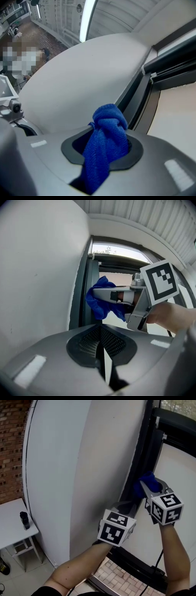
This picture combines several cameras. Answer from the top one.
**Question:** hey which is further back, pixel <106, 44> or pixel <122, 134>
1. pixel <122, 134>
2. pixel <106, 44>
**Answer:** 2

**Question:** Determine whether pixel <75, 133> is positioned farther from the camera than pixel <81, 78>.
1. No
2. Yes
**Answer:** 1

**Question:** How much more distant from the viewpoint is pixel <137, 71> than the cloth at <107, 144>?
1. 178 mm
2. 389 mm
**Answer:** 1

**Question:** Guess how far pixel <133, 87> is from the lens.
1. 187 mm
2. 106 mm
**Answer:** 1

**Question:** Tell me how far into the scene pixel <121, 58> sits, measured from the camera.
1. 117 mm
2. 525 mm
3. 247 mm
**Answer:** 3

